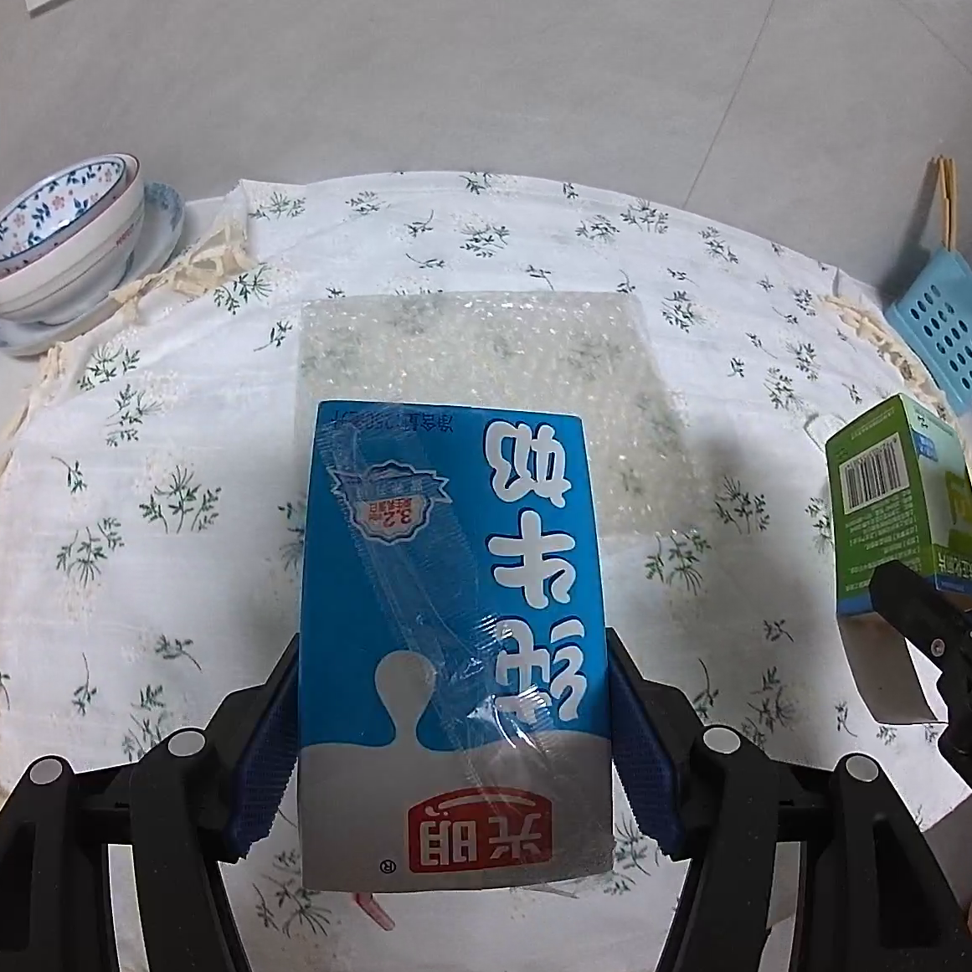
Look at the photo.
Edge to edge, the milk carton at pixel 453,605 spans 6.2 cm.
